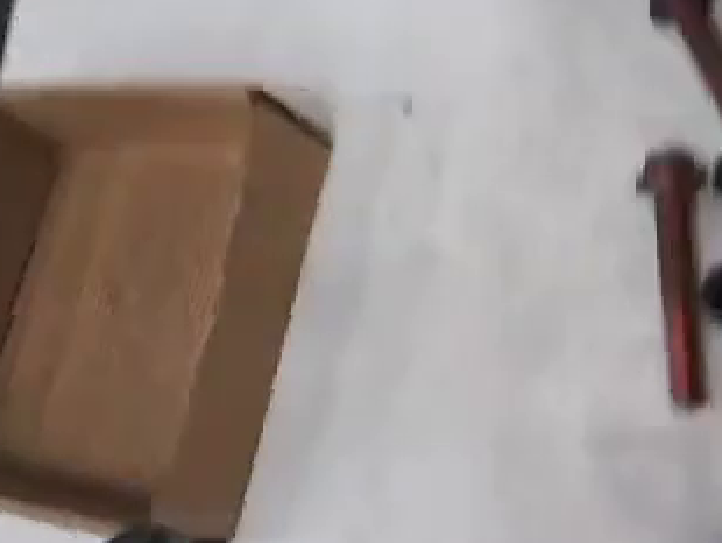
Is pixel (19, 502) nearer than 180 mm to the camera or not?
No

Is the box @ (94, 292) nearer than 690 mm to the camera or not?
Yes

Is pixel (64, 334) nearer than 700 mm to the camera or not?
Yes

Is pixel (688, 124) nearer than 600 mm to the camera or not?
Yes

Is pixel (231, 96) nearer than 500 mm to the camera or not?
Yes

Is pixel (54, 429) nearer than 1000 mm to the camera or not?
Yes

